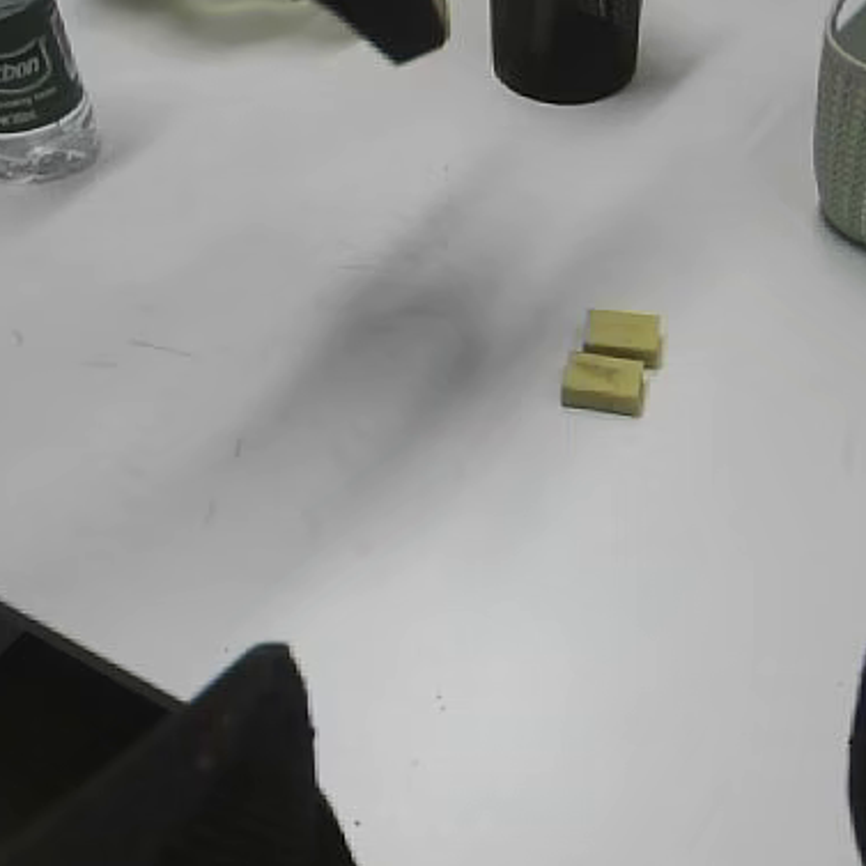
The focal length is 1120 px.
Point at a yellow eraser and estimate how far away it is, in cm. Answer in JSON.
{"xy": [602, 382], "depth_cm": 44.3}
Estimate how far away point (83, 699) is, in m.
1.15
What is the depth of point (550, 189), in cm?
53.5
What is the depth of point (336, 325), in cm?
47.4
